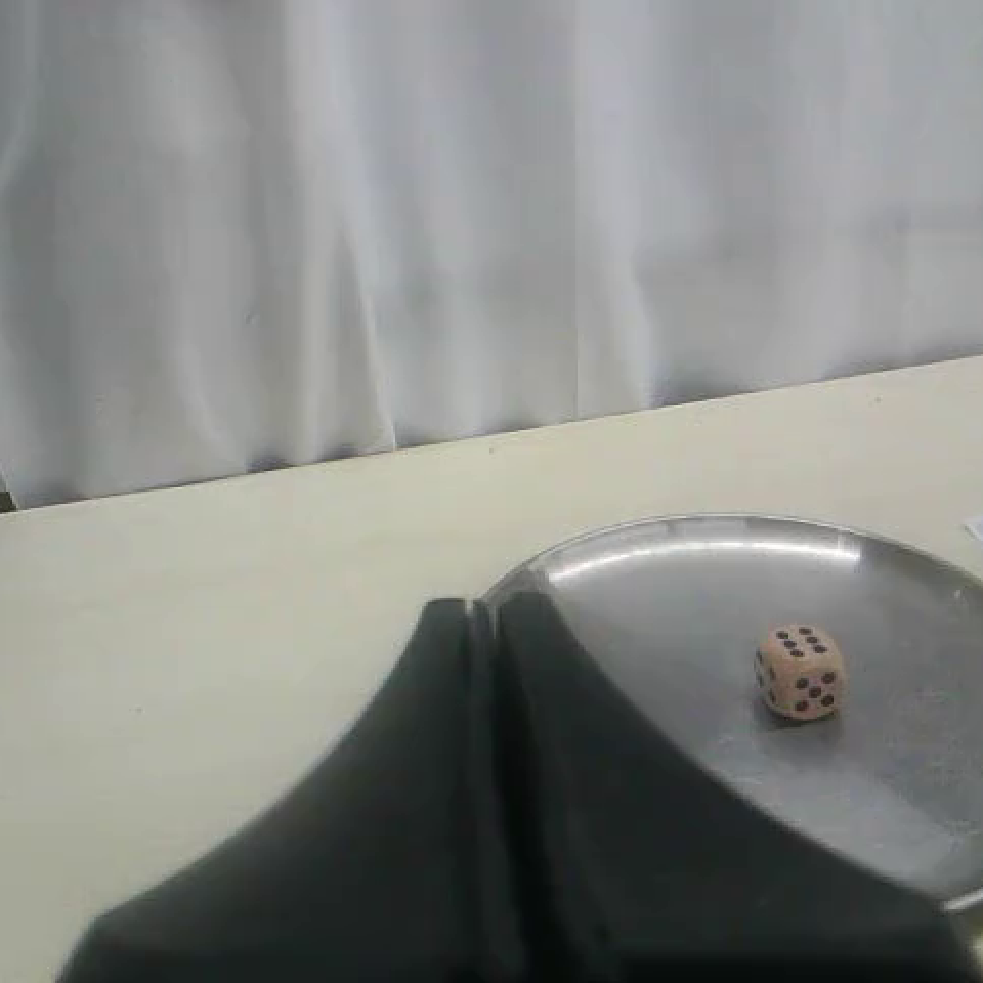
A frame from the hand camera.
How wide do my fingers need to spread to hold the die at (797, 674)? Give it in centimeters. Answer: 3
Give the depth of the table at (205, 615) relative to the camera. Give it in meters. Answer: 0.53
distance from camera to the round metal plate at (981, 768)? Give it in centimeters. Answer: 38
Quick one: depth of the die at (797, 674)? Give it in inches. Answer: 16
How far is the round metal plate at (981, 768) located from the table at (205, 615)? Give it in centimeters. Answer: 37
